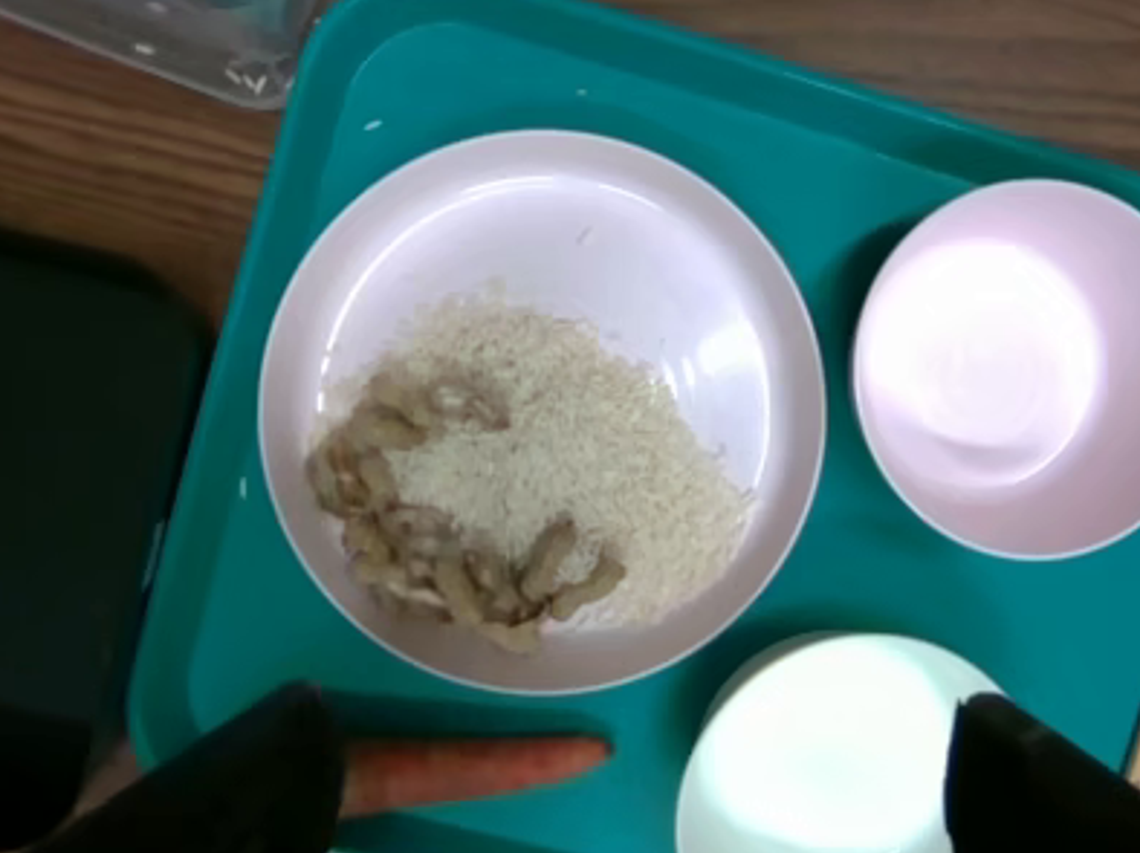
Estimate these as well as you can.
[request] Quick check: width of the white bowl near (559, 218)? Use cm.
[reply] 18.5
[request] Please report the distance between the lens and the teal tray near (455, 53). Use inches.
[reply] 12.7
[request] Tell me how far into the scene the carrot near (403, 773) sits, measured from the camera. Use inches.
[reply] 12.1
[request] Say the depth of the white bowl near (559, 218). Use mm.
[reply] 322
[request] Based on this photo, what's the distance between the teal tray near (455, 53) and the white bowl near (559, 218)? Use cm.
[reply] 6.8
